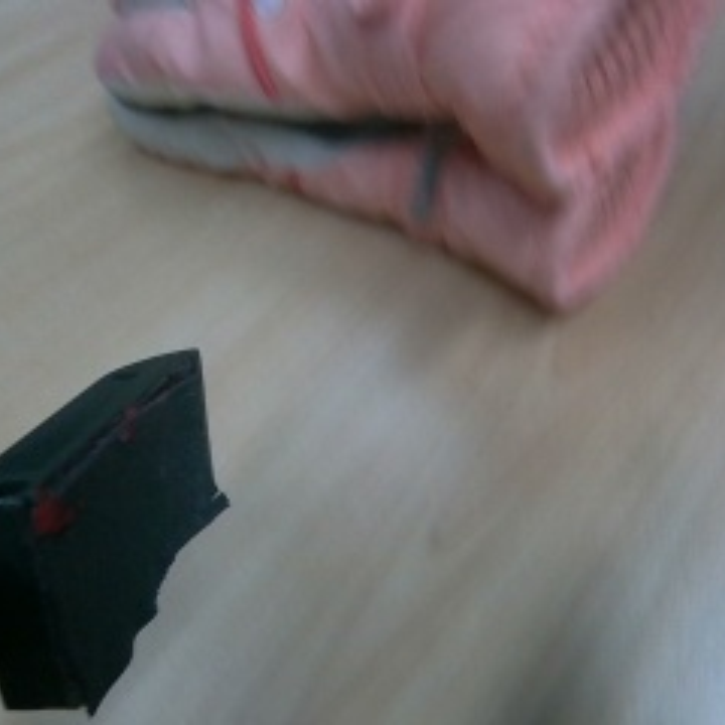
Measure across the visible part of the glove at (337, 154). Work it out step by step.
Actual size ≈ 17.7 cm
Edge pixels: (155, 154), (669, 154)
Size in the image = 669 - 155 = 514 px
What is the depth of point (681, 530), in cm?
15.3
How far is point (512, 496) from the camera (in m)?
0.160
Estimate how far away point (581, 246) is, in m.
0.182
